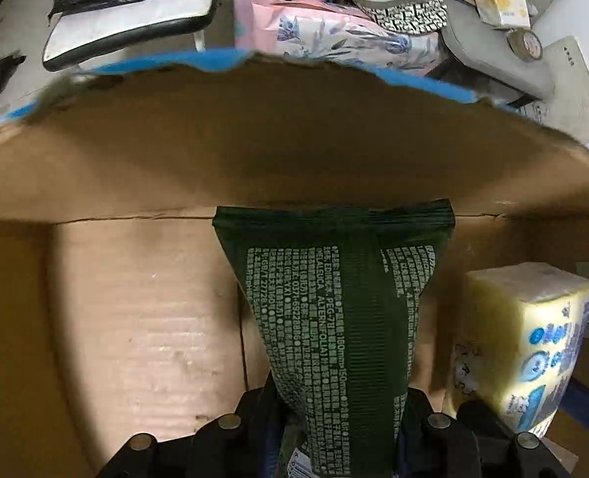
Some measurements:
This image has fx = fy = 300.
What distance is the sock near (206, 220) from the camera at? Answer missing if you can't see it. missing
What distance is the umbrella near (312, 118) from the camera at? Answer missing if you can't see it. missing
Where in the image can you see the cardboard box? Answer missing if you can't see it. (131, 324)
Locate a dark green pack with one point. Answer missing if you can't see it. (343, 334)
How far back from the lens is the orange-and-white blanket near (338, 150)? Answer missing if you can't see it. missing
